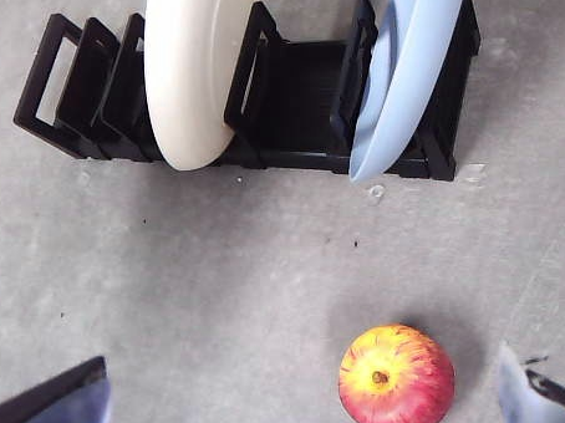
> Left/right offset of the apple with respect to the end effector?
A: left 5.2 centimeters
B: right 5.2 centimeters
B: right 5.2 centimeters
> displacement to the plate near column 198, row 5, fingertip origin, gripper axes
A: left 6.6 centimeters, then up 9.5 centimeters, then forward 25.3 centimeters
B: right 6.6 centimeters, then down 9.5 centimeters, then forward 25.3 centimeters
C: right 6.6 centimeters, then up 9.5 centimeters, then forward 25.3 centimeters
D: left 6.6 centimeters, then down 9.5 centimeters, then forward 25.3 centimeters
A: left 6.6 centimeters, then up 9.5 centimeters, then forward 25.3 centimeters
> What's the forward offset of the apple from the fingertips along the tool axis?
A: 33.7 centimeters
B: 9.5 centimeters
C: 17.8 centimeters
C: 17.8 centimeters
